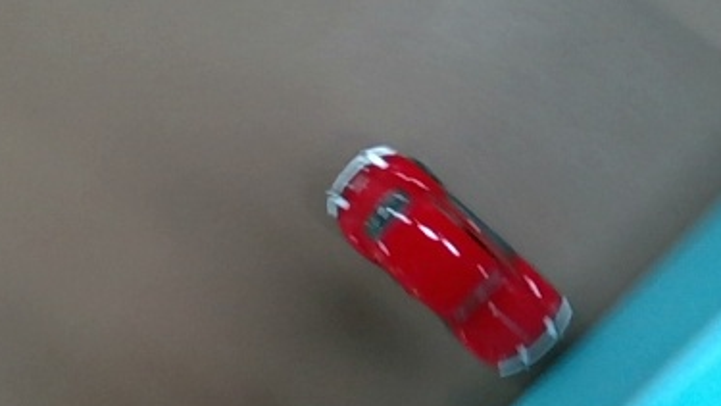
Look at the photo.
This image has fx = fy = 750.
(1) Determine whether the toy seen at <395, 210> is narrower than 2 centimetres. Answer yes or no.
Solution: No
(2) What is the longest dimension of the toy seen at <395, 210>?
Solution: About 11.8 centimetres
